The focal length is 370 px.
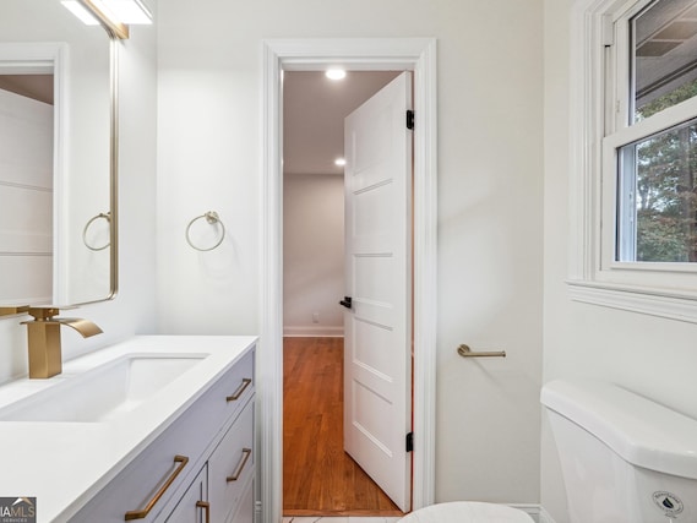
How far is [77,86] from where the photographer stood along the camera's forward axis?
1.18 metres

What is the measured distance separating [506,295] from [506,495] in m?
0.89

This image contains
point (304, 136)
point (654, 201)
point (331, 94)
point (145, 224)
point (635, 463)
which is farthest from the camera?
point (304, 136)

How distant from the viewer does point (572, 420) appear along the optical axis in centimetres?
100

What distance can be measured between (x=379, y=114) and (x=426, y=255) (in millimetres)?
809

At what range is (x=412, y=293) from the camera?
1.72 metres

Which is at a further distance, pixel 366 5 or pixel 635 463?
pixel 366 5

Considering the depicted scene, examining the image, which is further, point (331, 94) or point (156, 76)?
point (331, 94)

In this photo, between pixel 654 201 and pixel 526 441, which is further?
pixel 526 441

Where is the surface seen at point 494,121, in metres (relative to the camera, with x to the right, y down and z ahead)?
(0.64, -0.61, 1.61)

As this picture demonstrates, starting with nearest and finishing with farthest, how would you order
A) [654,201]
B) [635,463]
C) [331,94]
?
1. [635,463]
2. [654,201]
3. [331,94]

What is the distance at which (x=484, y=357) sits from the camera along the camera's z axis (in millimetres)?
1615

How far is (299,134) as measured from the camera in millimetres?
3655

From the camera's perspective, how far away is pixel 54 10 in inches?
43.8

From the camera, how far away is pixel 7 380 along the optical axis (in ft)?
3.16

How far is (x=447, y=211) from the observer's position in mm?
1614

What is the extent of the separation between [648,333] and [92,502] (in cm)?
138

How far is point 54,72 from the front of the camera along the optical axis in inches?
42.5

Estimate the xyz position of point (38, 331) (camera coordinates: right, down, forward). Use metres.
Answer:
(-0.82, 0.19, 0.98)

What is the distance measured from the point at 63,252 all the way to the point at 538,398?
1.88 meters

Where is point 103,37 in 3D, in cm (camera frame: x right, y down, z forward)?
(-88, -81, 132)

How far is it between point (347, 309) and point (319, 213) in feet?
10.7

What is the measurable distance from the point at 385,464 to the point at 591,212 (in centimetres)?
149
